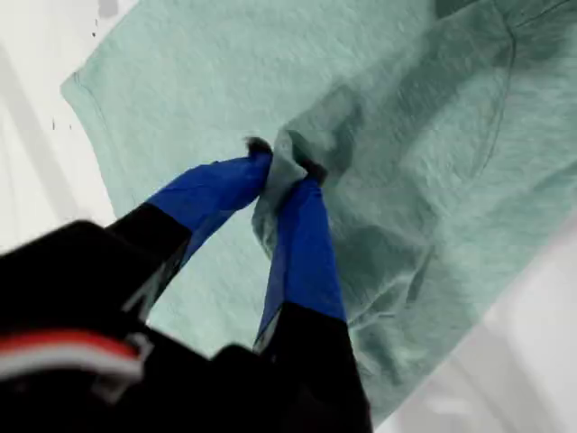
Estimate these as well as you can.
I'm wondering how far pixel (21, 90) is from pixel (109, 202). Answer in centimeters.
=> approximately 16.5 cm
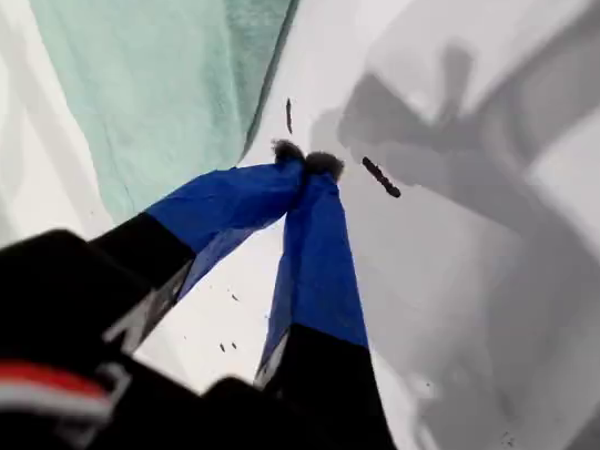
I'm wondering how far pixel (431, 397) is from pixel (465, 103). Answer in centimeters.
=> approximately 10.8 cm
